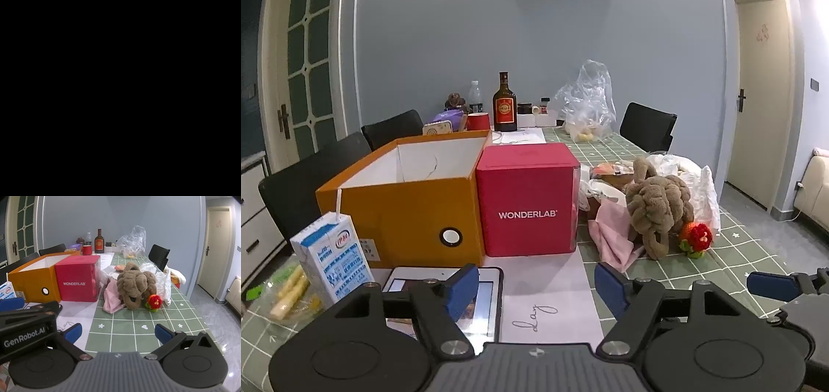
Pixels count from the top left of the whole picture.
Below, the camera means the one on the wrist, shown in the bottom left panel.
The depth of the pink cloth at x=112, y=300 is 29 centimetres.
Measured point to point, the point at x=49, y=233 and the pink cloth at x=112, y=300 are 135 centimetres apart.
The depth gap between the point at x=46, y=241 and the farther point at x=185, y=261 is 17 centimetres.
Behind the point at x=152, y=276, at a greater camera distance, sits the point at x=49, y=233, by 70 centimetres.
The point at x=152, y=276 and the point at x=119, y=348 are 21 centimetres apart.
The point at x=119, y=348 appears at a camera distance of 20 centimetres.
